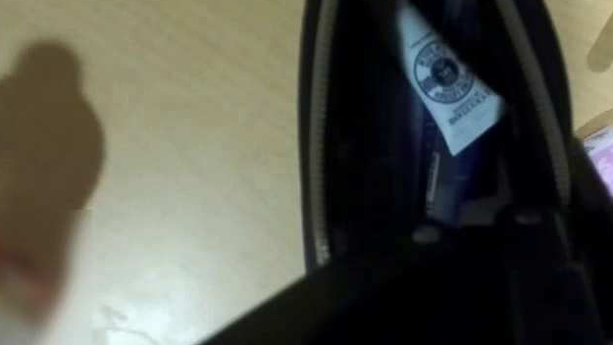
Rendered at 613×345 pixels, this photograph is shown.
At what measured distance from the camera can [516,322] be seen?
0.298 feet

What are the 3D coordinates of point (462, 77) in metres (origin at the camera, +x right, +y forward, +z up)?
(0.037, 0.168, 0.023)

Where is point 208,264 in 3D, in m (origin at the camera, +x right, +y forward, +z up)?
(-0.052, 0.414, -0.050)

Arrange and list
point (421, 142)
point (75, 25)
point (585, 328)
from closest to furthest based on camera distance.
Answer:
point (585, 328)
point (421, 142)
point (75, 25)

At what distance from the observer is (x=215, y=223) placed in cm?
40.8

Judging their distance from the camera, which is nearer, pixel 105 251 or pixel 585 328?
pixel 585 328

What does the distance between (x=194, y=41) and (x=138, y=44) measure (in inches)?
1.09

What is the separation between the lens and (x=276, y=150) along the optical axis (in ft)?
1.308

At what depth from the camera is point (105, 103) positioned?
389 mm

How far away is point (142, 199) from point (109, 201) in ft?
0.055

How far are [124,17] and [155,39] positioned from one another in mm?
18

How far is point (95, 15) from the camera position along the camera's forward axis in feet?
1.239

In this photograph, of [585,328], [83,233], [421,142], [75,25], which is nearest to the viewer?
[585,328]

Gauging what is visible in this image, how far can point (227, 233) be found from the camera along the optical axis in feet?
1.344

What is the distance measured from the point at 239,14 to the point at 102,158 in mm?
104

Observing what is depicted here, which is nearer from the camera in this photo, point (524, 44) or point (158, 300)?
point (524, 44)

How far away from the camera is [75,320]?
0.419 metres

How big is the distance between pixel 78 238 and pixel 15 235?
31 millimetres

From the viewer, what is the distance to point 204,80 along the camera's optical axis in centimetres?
38.8

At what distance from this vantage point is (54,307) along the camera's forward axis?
1.328 feet

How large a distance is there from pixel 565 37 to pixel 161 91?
0.223 m

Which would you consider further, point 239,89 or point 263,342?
point 239,89

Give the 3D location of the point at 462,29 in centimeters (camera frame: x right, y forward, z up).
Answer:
(3.9, 17.6, 3.6)
